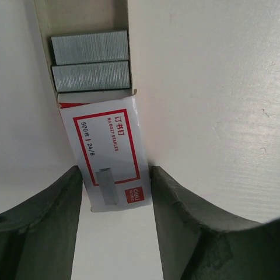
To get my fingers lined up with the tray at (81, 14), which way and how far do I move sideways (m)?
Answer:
left 0.015m
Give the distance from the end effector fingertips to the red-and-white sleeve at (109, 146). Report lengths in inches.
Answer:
around 1.1in
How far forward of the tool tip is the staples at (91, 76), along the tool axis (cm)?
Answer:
around 1.5cm
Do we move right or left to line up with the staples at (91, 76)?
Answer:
left
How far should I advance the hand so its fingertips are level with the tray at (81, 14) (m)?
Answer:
around 0.031m
